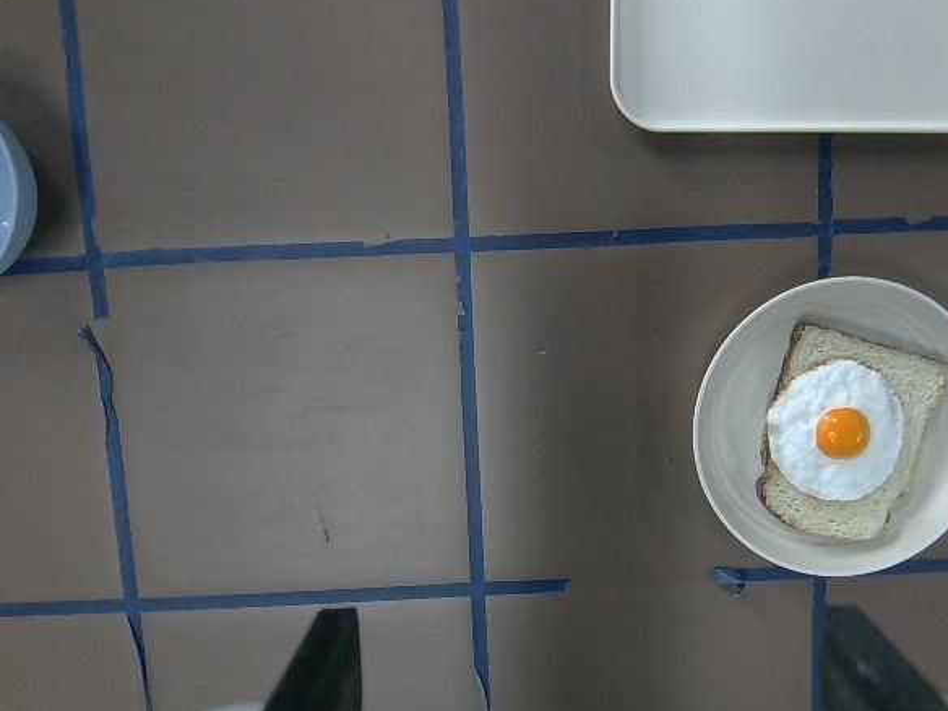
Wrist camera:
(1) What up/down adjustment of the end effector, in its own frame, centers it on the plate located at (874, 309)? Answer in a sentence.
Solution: Offset is 5.3 centimetres up.
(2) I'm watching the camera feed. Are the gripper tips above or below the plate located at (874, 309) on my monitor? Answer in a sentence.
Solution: The gripper tips appear below the plate located at (874, 309) in the picture.
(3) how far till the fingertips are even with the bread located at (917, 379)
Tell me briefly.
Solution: Approximately 33.5 centimetres.
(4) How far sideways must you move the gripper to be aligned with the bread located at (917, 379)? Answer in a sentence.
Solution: That's 24.7 centimetres right.
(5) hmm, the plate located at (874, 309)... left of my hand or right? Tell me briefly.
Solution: Should be right.
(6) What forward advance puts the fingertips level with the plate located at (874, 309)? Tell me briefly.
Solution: 33.9 centimetres ahead.
